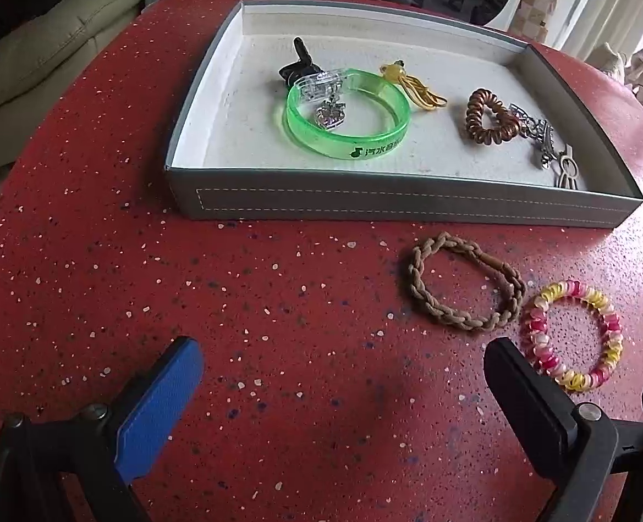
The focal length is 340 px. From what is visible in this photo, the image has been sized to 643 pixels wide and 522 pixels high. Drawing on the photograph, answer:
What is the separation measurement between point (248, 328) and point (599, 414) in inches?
5.05

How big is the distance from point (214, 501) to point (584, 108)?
35.4 centimetres

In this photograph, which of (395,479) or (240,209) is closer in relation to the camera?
(395,479)

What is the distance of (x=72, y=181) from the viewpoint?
170mm

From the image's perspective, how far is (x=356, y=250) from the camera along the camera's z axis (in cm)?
15.8

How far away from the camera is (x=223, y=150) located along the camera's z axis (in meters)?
0.18

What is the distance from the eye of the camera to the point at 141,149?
182 millimetres

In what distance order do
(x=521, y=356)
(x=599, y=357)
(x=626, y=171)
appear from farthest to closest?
1. (x=626, y=171)
2. (x=599, y=357)
3. (x=521, y=356)

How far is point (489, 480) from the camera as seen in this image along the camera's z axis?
11.0 centimetres

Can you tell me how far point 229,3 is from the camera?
30.3 cm

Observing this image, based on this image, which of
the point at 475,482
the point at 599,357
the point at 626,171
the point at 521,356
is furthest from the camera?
the point at 626,171

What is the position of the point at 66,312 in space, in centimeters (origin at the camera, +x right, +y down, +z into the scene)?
(-12.6, 2.7, 13.2)

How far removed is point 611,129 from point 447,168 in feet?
0.92

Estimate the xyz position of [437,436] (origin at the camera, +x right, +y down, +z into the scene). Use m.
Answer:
(0.046, 0.073, 0.120)

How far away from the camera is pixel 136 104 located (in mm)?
204

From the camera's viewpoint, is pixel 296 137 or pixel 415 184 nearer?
pixel 415 184

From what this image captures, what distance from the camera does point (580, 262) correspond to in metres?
0.17

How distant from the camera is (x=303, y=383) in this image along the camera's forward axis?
0.421 ft

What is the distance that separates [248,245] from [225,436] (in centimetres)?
8.5

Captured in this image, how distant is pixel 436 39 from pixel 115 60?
30.8cm

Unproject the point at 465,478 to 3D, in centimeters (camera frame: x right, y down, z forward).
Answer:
(5.8, 9.2, 11.1)

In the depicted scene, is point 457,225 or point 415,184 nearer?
point 415,184

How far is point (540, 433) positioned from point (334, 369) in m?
0.08
